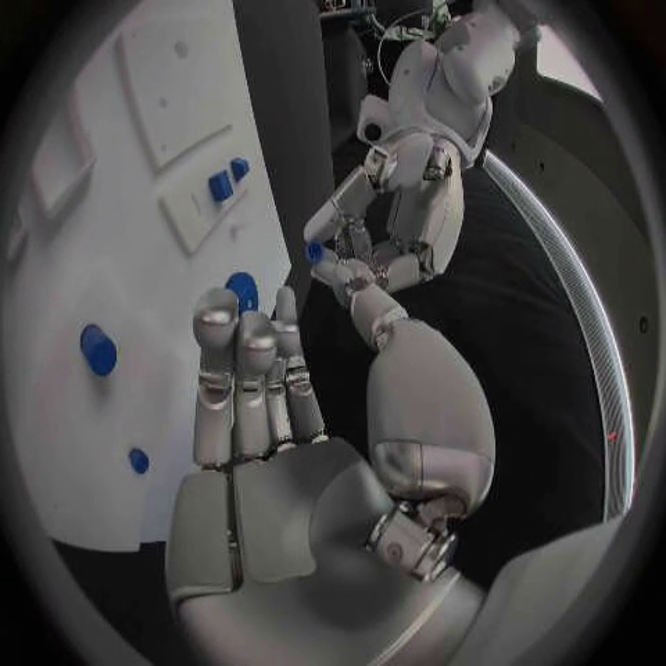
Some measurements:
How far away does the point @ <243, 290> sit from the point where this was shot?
209 mm
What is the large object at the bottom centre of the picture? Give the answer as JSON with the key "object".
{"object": "robot hand"}
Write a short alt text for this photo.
Two grey robot hands work beside a white board with blue parts on it.
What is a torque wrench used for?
Tightening bolts to a set torque
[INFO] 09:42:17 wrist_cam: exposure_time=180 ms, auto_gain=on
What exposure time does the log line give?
The log line gives an exposure time of 180 ms.
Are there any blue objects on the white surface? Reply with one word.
Yes
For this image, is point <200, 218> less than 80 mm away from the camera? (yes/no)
no
